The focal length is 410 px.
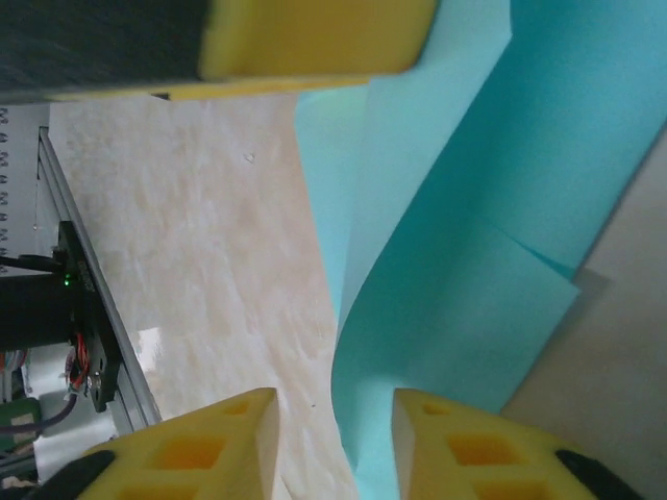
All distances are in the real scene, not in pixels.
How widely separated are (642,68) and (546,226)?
0.098 feet

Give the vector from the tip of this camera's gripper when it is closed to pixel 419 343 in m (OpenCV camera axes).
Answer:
(0.020, -0.014, 0.006)

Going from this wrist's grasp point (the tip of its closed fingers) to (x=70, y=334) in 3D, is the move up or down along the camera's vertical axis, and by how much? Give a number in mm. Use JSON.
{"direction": "down", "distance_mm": 34}

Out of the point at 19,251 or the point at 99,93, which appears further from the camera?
the point at 19,251

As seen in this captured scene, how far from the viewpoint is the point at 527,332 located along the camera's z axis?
3.27 inches

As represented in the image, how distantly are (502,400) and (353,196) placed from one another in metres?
0.064

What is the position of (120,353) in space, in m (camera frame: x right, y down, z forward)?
(-0.160, 0.075, 0.306)

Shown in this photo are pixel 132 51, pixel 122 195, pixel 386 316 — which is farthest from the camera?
pixel 122 195

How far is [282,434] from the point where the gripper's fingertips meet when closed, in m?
0.067

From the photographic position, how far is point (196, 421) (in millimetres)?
74

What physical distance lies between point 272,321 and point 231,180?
0.200 ft

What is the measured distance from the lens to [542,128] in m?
0.078

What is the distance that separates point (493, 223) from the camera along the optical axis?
0.087 m

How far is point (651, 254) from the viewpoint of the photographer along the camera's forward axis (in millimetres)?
68

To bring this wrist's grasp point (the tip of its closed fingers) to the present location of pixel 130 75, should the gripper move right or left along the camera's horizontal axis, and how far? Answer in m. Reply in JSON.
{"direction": "left", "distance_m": 0.026}

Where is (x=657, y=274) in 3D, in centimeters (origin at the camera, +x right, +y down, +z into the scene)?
(5.4, 0.3, 6.7)

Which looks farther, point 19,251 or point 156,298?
point 19,251

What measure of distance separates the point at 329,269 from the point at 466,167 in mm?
56

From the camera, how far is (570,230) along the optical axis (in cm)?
7.6

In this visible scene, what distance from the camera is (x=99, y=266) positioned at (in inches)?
13.33

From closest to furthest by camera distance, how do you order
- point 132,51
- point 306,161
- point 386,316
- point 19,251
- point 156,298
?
1. point 132,51
2. point 386,316
3. point 306,161
4. point 156,298
5. point 19,251

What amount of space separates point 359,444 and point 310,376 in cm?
2.9

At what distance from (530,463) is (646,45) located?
2.75 inches

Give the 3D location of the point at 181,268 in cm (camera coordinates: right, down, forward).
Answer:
(-7.8, 0.7, 21.1)

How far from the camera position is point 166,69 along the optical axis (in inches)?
1.97

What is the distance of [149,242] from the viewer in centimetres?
24.5

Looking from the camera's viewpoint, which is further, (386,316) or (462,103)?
(386,316)
